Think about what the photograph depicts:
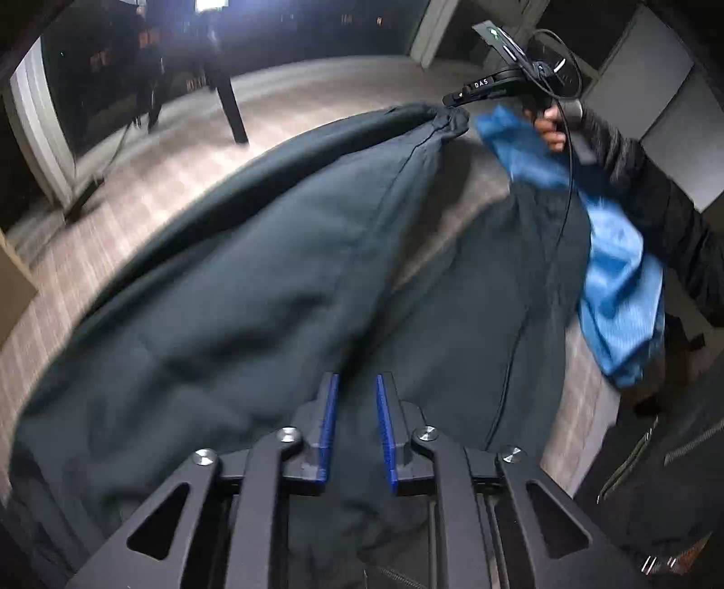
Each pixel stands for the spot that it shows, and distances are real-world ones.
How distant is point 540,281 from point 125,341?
427 millimetres

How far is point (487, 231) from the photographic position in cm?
30.3

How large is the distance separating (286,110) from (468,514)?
46.5 centimetres

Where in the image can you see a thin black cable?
[571,174]

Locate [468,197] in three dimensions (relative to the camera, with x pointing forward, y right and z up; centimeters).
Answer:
(33.3, 14.9, 14.1)

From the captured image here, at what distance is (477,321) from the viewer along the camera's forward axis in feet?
0.809

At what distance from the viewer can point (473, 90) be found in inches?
11.79

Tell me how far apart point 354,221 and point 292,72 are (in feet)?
1.420

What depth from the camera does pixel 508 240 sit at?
307 millimetres

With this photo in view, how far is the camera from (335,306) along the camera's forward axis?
191 millimetres

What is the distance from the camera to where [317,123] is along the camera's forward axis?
0.336 metres

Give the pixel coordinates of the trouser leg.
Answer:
[446,123]

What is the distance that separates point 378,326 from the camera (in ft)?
0.717

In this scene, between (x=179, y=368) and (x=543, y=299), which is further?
(x=543, y=299)

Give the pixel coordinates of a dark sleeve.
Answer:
[643,190]

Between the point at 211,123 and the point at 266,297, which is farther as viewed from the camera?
the point at 211,123

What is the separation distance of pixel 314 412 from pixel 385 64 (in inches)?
30.54

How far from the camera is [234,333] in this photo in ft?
0.556

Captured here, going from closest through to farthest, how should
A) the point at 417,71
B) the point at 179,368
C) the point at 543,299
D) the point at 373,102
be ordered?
1. the point at 179,368
2. the point at 543,299
3. the point at 373,102
4. the point at 417,71

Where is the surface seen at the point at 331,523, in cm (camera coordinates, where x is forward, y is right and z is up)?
(14.0, -1.7, -14.5)

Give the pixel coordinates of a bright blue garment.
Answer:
(611, 281)

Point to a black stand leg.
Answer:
(231, 109)
